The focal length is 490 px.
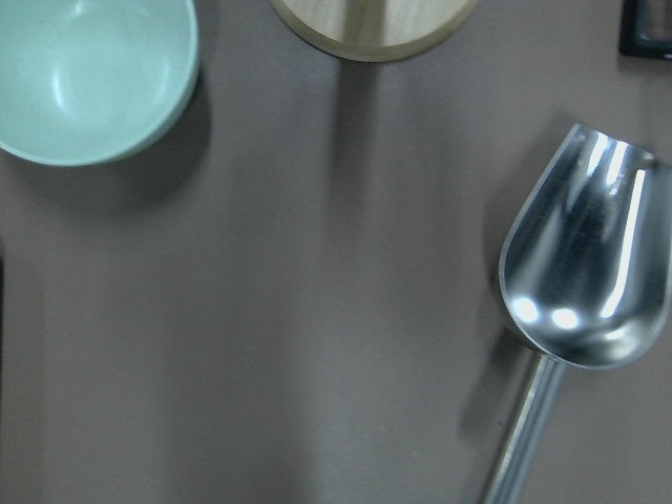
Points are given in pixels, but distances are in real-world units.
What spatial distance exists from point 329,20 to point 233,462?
0.284 m

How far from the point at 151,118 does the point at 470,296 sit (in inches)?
9.02

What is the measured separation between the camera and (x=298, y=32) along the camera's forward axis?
30.5cm

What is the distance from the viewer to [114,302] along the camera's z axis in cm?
30.9

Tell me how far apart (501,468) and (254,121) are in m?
0.248

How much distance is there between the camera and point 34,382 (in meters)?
0.308

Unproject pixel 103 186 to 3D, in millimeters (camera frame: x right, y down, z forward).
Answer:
(-149, -41, 309)

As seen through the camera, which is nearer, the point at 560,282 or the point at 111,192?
the point at 560,282

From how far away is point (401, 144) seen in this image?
0.310 meters

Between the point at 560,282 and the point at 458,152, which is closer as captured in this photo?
the point at 560,282

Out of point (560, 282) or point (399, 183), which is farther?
point (399, 183)

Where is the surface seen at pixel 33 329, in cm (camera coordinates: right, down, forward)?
(-19.4, 5.0, 30.8)

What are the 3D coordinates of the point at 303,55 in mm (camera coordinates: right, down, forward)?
(-21, -125, 310)

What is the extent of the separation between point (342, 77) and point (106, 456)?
0.935 ft

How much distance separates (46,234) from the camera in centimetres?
30.9

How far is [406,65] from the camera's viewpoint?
0.310m

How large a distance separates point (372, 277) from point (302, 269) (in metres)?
0.045

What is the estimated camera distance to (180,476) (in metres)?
0.310

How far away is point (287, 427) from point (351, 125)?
0.647 feet

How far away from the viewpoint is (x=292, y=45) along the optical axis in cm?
31.0

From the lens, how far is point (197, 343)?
0.310 meters
